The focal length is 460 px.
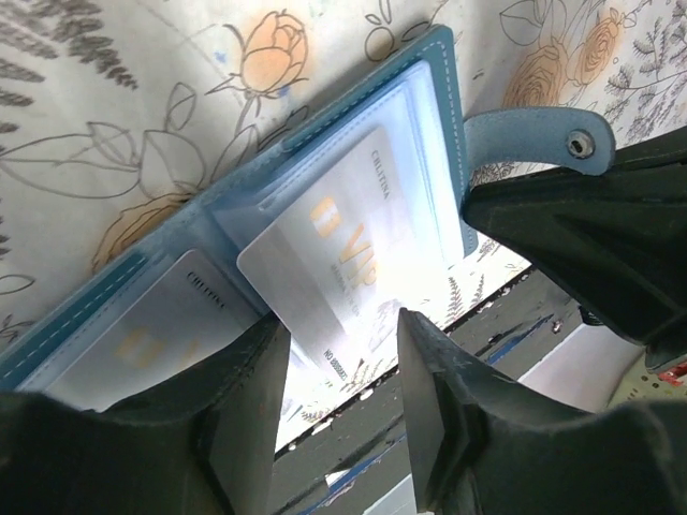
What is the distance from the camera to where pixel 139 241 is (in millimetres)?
109

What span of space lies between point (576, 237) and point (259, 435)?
0.402 feet

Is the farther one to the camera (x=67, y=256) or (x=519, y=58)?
(x=519, y=58)

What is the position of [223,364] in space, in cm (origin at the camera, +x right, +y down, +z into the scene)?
(-2.5, 2.2, 9.5)

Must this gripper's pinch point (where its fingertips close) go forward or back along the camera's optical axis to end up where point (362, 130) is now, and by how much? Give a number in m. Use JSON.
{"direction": "back", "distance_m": 0.027}

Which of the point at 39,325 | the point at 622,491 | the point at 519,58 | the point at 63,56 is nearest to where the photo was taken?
the point at 622,491

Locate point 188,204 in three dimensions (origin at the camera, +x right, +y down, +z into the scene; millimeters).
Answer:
(-37, -13, 112)

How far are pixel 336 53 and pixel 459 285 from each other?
0.448ft

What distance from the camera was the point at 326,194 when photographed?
0.411 ft

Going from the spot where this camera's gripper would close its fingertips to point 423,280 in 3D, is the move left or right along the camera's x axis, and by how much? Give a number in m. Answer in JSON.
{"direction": "right", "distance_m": 0.031}

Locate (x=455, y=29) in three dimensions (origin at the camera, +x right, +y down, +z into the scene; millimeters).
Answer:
(34, -69, 138)

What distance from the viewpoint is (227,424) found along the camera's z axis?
0.070 metres

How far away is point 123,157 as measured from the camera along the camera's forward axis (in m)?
0.100

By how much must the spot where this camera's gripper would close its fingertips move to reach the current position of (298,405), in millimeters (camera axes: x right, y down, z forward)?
(-19, 40, 40)

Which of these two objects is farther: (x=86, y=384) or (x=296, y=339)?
(x=296, y=339)

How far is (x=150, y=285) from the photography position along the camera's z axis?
0.110m

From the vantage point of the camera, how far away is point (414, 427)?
4.21 inches

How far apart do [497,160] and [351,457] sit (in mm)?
169

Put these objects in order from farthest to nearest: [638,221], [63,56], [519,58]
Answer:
[519,58] > [638,221] > [63,56]

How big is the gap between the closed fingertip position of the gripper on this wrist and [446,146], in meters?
0.065

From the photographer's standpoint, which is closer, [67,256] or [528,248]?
[67,256]

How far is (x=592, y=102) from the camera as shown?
0.210 m

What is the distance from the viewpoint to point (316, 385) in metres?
0.190

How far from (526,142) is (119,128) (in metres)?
0.120

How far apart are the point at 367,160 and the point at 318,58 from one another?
0.096 feet

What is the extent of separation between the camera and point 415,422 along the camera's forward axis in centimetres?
10.7

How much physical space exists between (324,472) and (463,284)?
0.118 m
